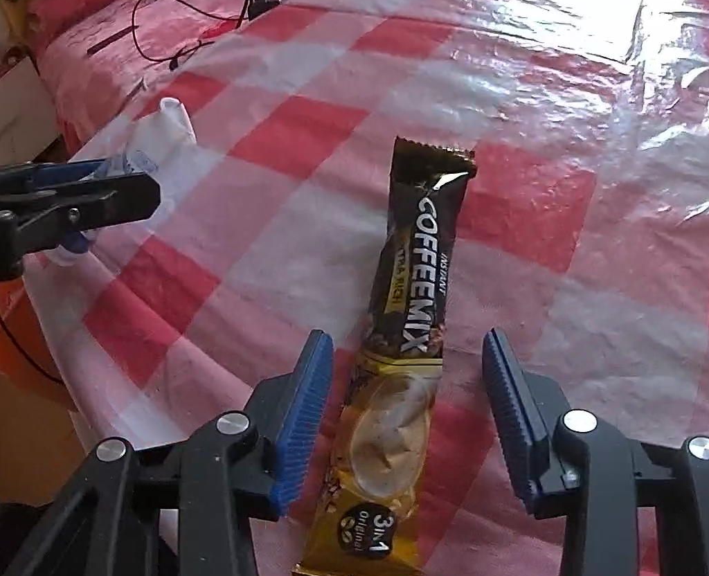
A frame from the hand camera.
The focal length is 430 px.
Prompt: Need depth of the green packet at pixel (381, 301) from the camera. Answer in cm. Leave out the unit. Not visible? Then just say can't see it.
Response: can't see it

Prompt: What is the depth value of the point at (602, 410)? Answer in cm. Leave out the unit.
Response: 11

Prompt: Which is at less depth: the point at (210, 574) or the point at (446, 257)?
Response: point at (210, 574)

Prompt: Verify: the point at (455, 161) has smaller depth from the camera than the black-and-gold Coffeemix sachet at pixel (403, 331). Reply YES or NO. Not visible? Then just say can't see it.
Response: NO

